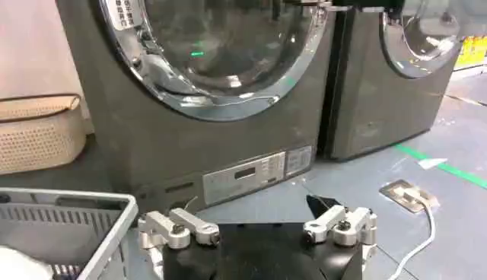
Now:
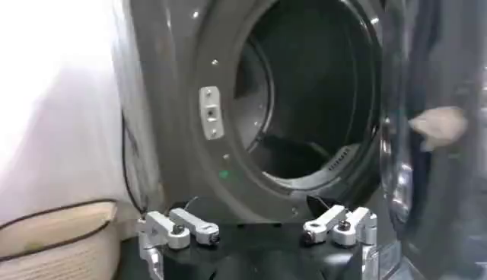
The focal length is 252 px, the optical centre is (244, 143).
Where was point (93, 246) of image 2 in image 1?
[52, 126]
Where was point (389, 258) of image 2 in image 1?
[299, 160]
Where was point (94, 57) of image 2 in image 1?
out of view
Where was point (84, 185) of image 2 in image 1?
[52, 80]
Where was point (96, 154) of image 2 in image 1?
[61, 52]
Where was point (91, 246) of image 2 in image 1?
[50, 126]
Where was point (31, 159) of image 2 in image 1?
out of view
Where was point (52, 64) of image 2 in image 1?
out of view
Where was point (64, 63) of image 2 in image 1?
out of view
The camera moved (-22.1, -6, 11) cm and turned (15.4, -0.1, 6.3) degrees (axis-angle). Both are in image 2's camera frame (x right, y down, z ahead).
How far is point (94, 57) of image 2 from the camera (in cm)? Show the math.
Same point in image 1: out of view, so can't triangulate
Depth by eye ~ 107.3 cm
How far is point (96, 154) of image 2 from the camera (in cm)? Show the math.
Same point in image 1: (61, 52)
Lens distortion: small
Corrected for the turn = (61, 52) rotated by (-15.4, 0.1, -6.3) degrees = (65, 142)
Shift in x = 65 - 96 = -31 px
Pixels from centre = 65 - 244 = -179 px
Depth = (focal length * move right - pixels from centre * move ahead) / shift = (252 * (-22.1) - (-179) * 11) / (-31) = (-5569.2 - (-1969)) / (-31) = -3600.2 / (-31) = 116.1 cm
